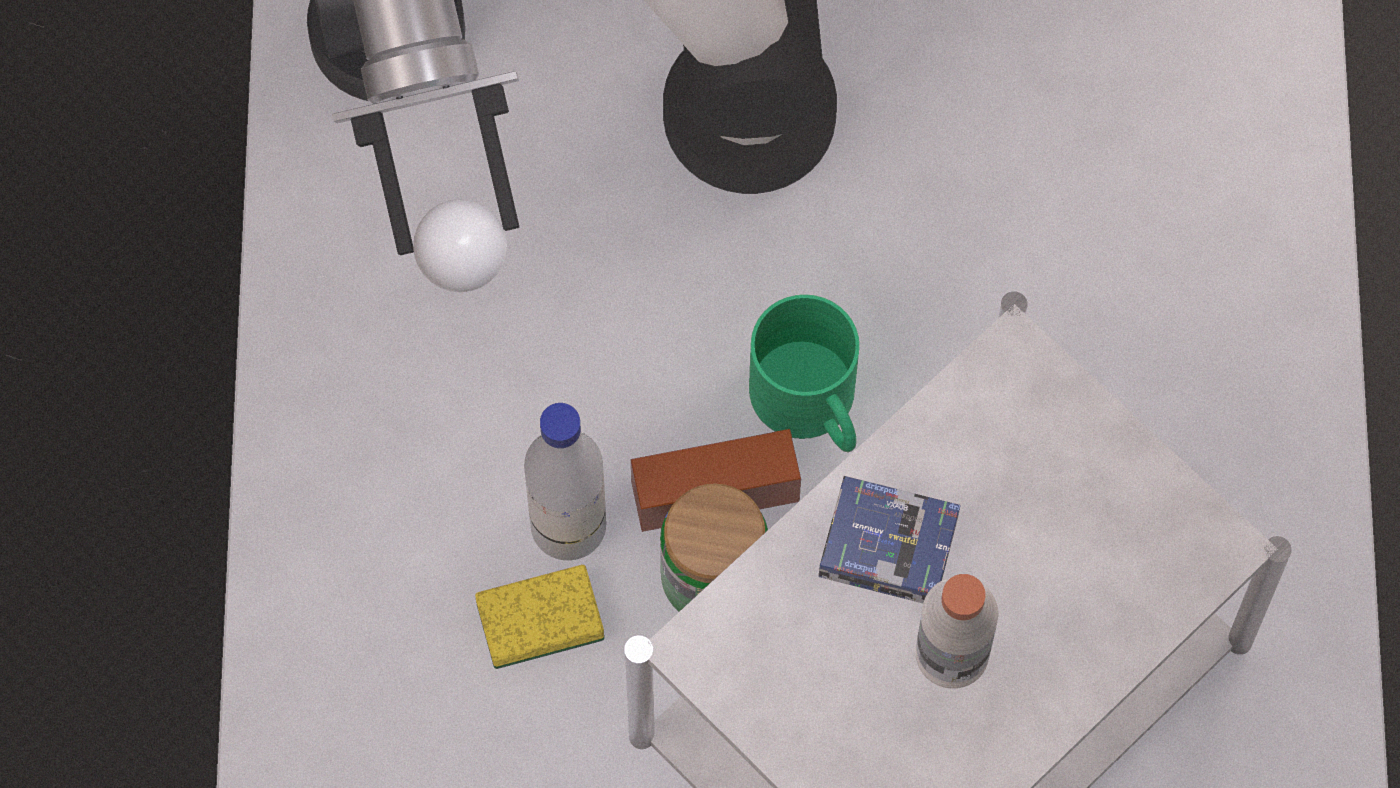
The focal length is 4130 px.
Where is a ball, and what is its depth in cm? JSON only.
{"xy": [459, 245], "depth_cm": 292.1}
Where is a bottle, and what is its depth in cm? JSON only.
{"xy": [565, 486], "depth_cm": 311.0}
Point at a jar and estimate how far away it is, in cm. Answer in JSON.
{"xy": [705, 538], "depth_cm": 314.3}
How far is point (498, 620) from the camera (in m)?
3.209
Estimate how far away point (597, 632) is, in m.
3.207
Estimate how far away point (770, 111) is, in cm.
324.5
